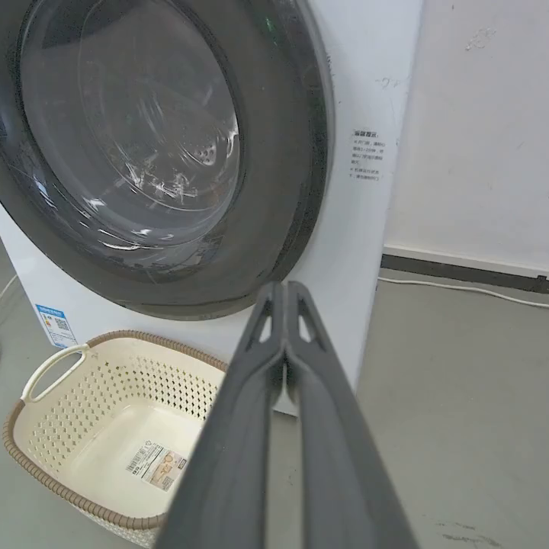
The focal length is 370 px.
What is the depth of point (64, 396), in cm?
57.7
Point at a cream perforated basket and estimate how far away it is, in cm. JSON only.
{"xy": [99, 435], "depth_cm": 62.9}
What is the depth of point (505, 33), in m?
0.685
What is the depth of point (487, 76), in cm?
73.0
